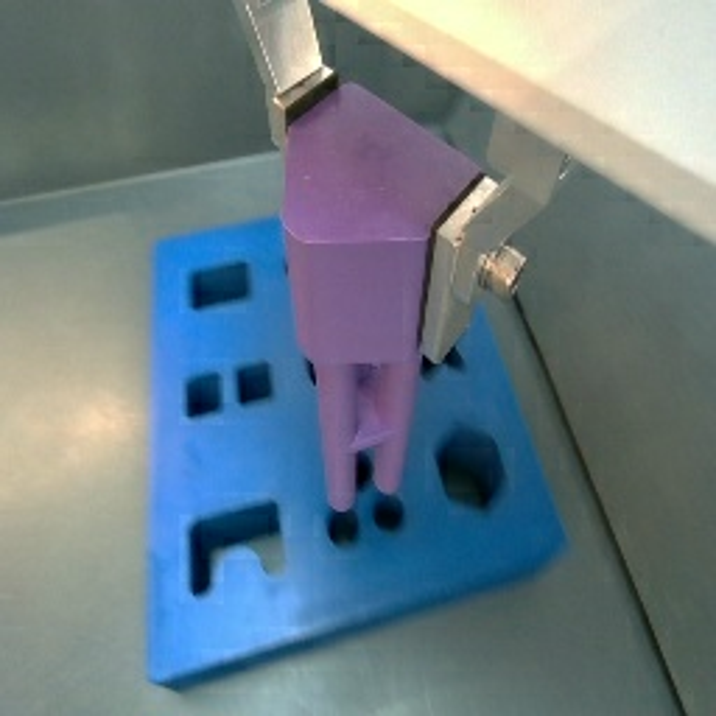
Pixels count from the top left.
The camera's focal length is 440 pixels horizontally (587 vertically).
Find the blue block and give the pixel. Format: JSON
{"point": [169, 462]}

